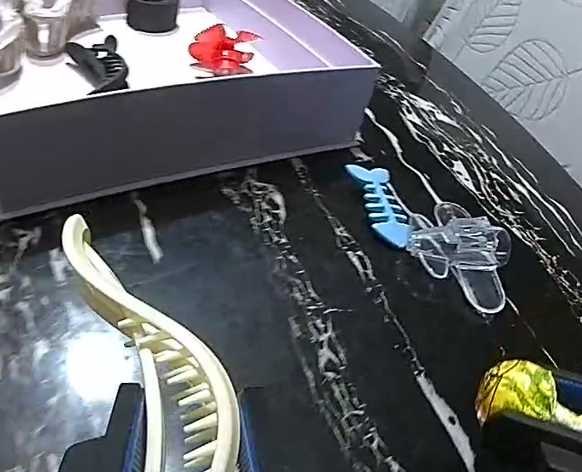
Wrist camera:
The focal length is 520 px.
What's the camera depth reading for the spot at <33, 27>, in centimetres? Roughly is fine. Spell it out.
Thirty-one centimetres.

What's the camera depth reading for the spot at <390, 324>, in centimetres? Roughly is fine. Spell it out.
Twenty-four centimetres.

What's the camera depth reading for the spot at <533, 424>, in centimetres? Roughly is fine. Spell it out.
Fourteen centimetres.

What's the camera depth reading for the spot at <180, 22>, in centimetres? Roughly is fine. Spell it out.
Forty-one centimetres.

What's the camera depth reading for the spot at <16, 388>, in centimetres? Roughly is fine. Spell it out.
Seventeen centimetres.

What's the camera depth reading for the spot at <408, 306>, in centimetres? Roughly is fine. Spell it out.
Twenty-five centimetres.

